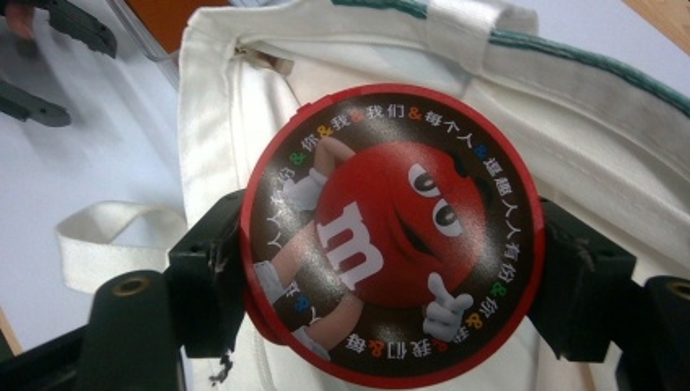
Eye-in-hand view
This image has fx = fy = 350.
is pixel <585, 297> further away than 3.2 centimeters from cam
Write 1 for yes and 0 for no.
1
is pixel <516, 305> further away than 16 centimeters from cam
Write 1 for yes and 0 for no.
0
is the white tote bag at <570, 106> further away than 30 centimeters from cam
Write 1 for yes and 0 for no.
0
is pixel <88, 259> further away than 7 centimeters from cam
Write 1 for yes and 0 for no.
1
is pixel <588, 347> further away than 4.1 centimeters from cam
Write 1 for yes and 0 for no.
1
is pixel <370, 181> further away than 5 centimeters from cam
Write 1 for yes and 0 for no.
1
